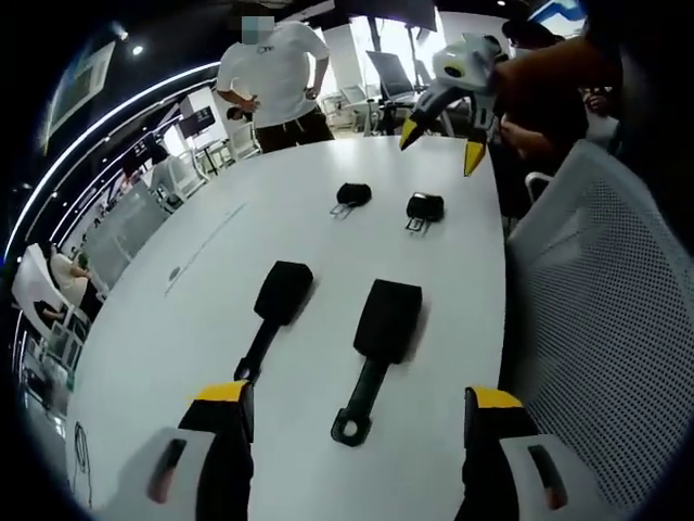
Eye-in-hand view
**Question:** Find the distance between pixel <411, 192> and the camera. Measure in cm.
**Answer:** Roughly 38.1 cm.

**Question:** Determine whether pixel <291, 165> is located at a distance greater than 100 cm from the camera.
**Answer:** Nope.

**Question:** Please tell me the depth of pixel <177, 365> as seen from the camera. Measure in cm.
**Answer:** Roughly 23.8 cm.

